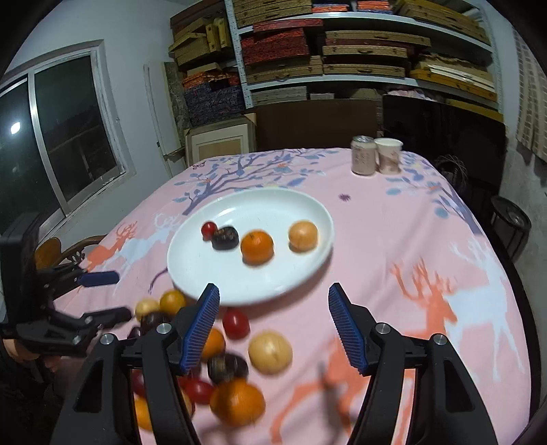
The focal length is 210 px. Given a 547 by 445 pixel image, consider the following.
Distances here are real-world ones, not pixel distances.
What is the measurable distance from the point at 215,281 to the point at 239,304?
0.252 ft

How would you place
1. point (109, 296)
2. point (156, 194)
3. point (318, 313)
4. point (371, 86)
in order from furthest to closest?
1. point (371, 86)
2. point (156, 194)
3. point (109, 296)
4. point (318, 313)

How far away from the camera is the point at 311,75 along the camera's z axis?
1055 mm

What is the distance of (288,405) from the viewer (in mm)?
142

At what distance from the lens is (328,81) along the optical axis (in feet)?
3.607

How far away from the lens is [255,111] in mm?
1309

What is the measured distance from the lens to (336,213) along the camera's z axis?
1.227 ft

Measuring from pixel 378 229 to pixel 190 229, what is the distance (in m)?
0.325

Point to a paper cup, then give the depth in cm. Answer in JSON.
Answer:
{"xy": [388, 155], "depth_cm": 43.8}

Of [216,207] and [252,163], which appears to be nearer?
[216,207]

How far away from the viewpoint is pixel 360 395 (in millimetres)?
139

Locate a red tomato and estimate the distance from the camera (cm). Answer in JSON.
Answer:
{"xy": [209, 229], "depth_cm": 34.0}

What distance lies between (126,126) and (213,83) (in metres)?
0.790

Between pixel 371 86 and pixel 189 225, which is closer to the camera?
pixel 189 225

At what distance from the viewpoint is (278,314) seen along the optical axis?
23.0cm

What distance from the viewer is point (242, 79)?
46.99 inches

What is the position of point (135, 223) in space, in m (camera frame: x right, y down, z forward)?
(-0.361, -0.026, 0.458)

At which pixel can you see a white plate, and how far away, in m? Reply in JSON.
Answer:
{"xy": [266, 205], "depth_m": 0.398}

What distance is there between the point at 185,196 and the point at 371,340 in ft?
1.874

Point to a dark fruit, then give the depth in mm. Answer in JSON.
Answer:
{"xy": [224, 238], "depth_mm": 317}

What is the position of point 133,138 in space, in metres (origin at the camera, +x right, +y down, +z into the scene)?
(-1.020, -0.687, 1.157)

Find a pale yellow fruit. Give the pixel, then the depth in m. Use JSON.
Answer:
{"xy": [303, 235], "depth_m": 0.287}

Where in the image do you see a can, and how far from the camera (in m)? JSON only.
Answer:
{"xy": [363, 155], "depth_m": 0.452}
